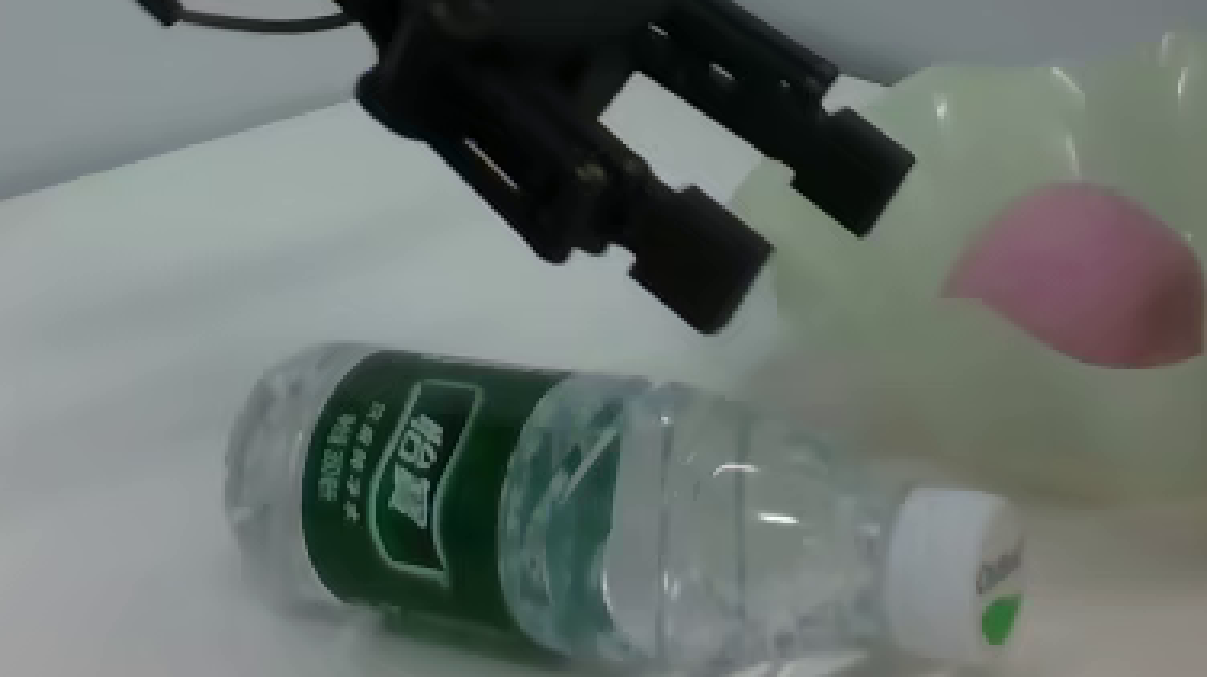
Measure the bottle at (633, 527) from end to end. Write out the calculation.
Real size ~ 17.9 cm
Edges: (229, 461), (1021, 592)
Size in pixels = sqrt((1021 - 229)**2 + (592 - 461)**2) = 803 px
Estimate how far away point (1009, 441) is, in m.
0.455
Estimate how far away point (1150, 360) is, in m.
0.471
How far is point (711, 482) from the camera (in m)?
0.394
